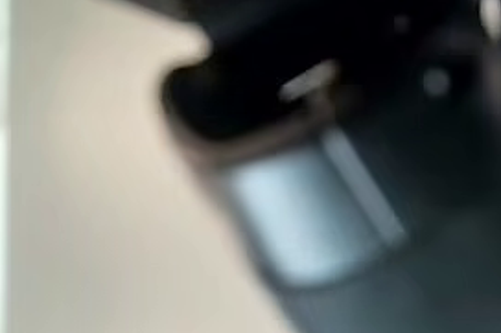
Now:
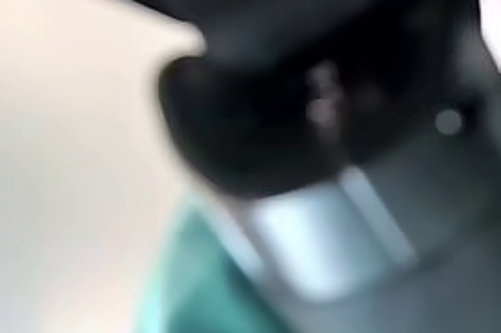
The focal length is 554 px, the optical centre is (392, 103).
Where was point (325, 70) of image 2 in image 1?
moved
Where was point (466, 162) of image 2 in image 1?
moved
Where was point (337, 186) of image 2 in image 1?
moved
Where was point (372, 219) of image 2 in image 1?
moved
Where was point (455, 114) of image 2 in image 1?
moved
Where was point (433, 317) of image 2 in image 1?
moved
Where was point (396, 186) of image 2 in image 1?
moved
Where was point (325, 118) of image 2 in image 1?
moved
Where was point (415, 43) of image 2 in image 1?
moved
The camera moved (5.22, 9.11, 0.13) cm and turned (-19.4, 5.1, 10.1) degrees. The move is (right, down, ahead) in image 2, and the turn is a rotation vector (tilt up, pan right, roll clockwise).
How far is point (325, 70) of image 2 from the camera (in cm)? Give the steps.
In image 1: it moved, so can't triangulate
Estimated depth ≈ 7.1 cm
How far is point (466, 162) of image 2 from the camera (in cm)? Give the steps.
In image 1: it moved, so can't triangulate
Estimated depth ≈ 6.8 cm
